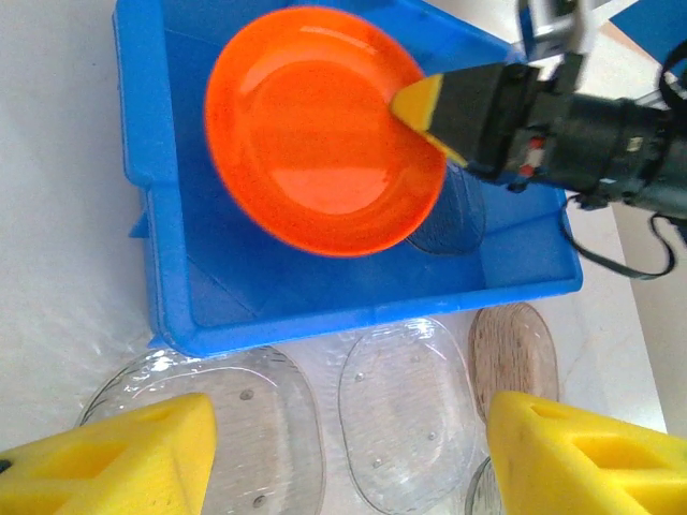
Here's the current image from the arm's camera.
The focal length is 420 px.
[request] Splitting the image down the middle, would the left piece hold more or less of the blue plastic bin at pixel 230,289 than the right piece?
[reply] More
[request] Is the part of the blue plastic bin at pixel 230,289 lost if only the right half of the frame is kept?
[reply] Yes
